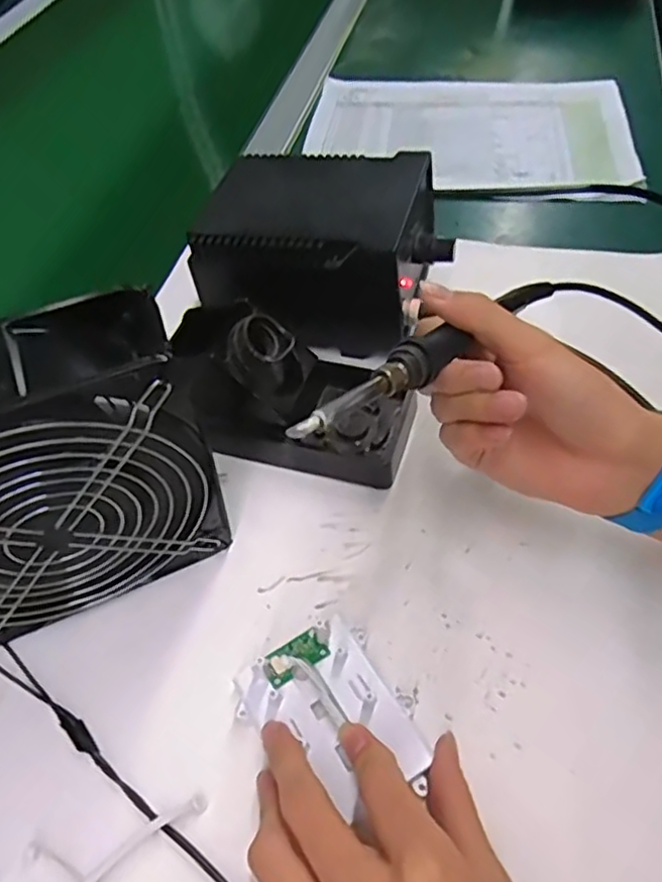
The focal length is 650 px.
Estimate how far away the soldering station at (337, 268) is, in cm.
45.0
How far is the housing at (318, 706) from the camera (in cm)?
29.5
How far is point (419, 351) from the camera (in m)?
0.298
